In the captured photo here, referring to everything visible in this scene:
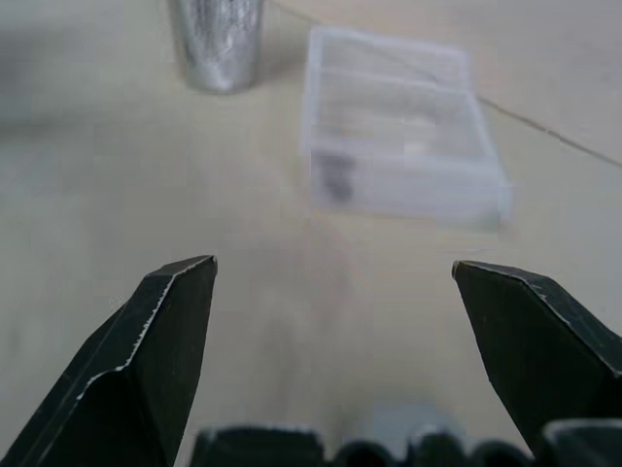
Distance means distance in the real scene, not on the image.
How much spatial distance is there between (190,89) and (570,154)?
0.26m

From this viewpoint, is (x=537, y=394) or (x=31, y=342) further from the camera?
(x=31, y=342)

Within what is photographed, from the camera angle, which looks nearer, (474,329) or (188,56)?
(474,329)

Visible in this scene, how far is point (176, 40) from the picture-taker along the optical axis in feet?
0.79

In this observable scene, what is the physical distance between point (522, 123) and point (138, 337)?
0.30 meters

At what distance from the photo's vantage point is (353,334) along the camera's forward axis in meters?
0.15

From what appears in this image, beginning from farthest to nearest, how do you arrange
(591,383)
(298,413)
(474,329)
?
1. (298,413)
2. (474,329)
3. (591,383)

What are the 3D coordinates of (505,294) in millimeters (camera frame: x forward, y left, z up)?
(79, -41, -12)

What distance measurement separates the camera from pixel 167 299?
69 millimetres

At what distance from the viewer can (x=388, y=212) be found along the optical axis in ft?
0.67

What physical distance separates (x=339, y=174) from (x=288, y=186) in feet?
0.10

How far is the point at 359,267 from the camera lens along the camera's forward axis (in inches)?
7.12

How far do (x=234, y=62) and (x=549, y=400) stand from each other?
24.4 centimetres

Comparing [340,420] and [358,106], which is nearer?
[340,420]

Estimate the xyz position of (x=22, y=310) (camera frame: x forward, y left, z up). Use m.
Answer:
(0.143, 0.107, -0.029)

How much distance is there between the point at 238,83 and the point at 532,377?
245mm

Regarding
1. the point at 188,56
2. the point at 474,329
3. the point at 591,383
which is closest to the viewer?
the point at 591,383

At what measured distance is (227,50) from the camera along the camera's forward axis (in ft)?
0.77

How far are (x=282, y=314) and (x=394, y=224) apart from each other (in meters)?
0.08

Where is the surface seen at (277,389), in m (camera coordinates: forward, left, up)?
(0.135, 0.010, -0.055)

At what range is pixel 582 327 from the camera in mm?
63

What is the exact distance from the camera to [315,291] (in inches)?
6.61

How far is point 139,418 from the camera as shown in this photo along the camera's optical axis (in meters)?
0.06
